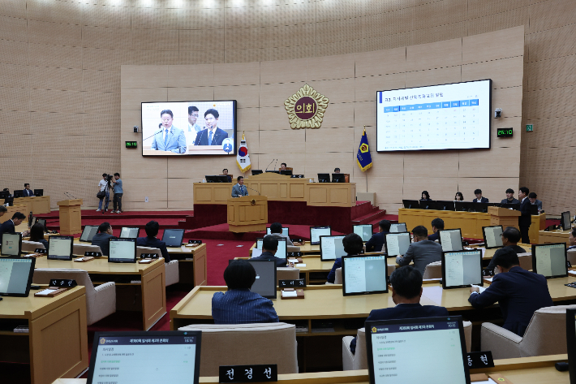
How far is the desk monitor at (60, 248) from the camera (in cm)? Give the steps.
Edges: (48, 248), (73, 248)
Physical size ≈ 30.4 cm
Size in pixels = 73 - 48 = 25 px
Focal length ≈ 410 px
Distance from the camera = focal length × physical size / size in pixels = 410 × 30.4 / 25 = 498.6 cm
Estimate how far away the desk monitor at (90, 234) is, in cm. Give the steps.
Edges: (79, 240), (98, 225)
Physical size ≈ 39.8 cm
Size in pixels = √((98 - 79)² + (240 - 225)²) = 24 px
Distance from the camera = focal length × physical size / size in pixels = 410 × 39.8 / 24 = 679.9 cm
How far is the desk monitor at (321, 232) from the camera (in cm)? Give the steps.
Edges: (309, 234), (330, 234)
Physical size ≈ 32.4 cm
Size in pixels = 330 - 309 = 21 px
Distance from the camera = focal length × physical size / size in pixels = 410 × 32.4 / 21 = 632.6 cm
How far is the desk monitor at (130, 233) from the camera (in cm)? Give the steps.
Edges: (120, 232), (139, 232)
Physical size ≈ 30.3 cm
Size in pixels = 139 - 120 = 19 px
Distance from the camera = focal length × physical size / size in pixels = 410 × 30.3 / 19 = 653.8 cm
